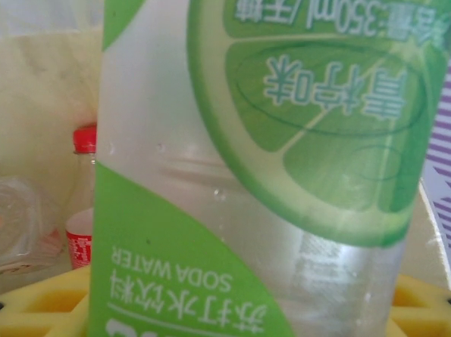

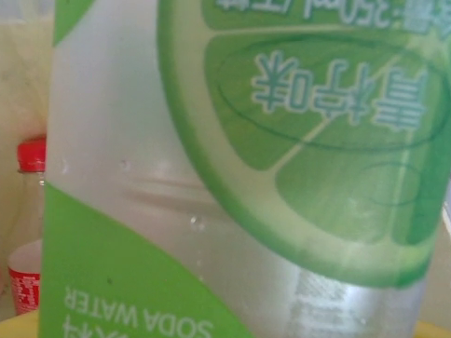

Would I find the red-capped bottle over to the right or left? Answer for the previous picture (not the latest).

left

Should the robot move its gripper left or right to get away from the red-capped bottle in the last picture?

right

